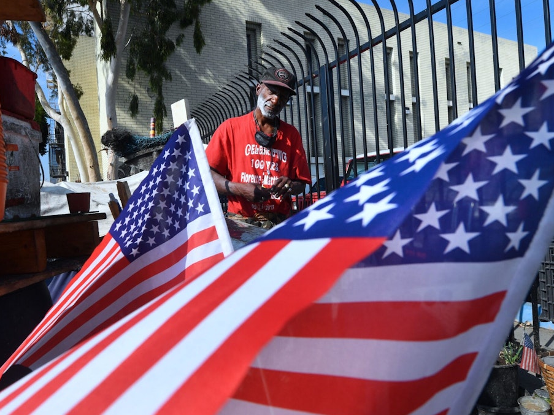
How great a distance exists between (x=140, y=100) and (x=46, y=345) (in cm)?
1467

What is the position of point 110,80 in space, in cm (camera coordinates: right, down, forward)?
(-486, -370, 1318)

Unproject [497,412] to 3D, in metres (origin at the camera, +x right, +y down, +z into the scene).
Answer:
(1.55, 1.44, 3.12)

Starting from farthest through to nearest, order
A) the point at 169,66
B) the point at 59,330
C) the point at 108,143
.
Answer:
the point at 169,66 → the point at 108,143 → the point at 59,330

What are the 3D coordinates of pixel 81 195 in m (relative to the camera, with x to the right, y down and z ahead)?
(-1.27, -0.08, 2.94)

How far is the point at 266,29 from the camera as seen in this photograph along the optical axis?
17.2 meters

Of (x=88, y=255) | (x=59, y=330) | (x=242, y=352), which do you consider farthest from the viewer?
(x=88, y=255)

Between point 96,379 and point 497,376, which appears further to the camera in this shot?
point 497,376

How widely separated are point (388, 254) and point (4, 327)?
1.85 meters

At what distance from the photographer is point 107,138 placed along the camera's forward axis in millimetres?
9882

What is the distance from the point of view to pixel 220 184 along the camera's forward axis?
345 centimetres

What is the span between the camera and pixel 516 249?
0.67m

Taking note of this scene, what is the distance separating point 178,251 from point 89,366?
0.77m

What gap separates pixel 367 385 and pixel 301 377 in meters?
0.10

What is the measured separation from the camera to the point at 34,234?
2.11 meters

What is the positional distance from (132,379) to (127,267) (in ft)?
2.98

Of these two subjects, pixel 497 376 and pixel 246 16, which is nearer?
pixel 497 376

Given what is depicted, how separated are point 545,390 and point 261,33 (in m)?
16.3

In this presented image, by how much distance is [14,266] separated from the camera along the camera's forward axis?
2.10 metres

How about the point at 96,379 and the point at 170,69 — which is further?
the point at 170,69

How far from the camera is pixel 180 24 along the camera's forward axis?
14990mm

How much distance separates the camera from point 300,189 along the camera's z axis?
374 cm

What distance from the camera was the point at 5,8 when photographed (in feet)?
8.30
